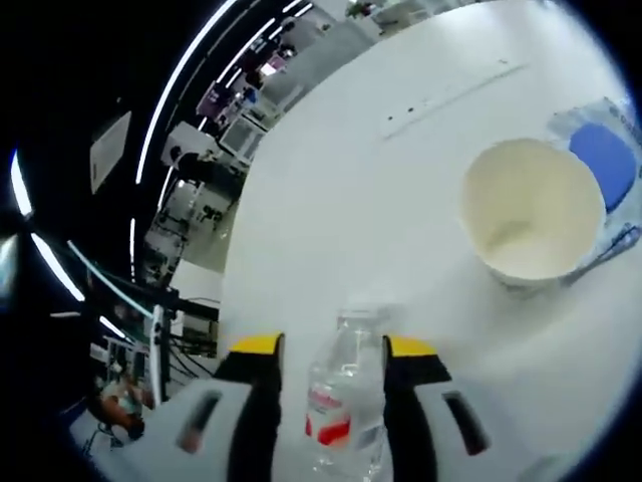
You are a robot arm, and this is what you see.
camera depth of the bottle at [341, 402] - 10 cm
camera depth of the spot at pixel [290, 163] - 44 cm
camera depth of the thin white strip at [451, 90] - 19 cm
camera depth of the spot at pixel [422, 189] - 18 cm
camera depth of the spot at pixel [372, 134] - 27 cm
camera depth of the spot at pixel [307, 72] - 82 cm
